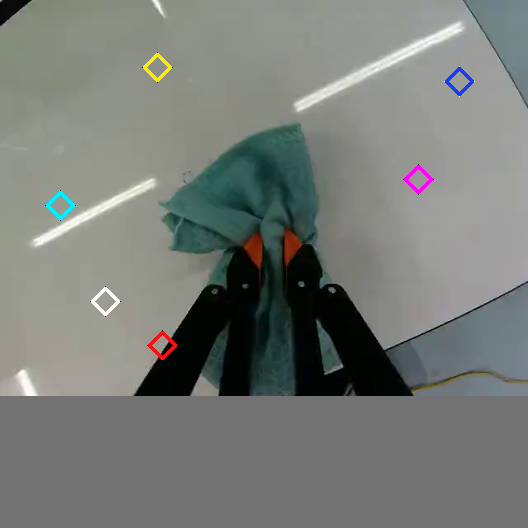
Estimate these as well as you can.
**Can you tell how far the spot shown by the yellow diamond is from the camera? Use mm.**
About 226 millimetres from the camera.

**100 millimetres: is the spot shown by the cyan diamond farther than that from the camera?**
Yes.

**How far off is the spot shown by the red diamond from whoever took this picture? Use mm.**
Roughly 221 millimetres.

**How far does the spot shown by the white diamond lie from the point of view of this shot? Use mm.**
Around 230 millimetres.

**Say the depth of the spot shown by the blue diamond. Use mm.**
About 194 millimetres.

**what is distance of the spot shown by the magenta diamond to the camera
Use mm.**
Approximately 198 millimetres.

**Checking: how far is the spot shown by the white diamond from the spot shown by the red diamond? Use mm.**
Around 87 millimetres, point to point.

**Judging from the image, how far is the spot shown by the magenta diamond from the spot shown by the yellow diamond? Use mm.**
Estimated: 314 millimetres.

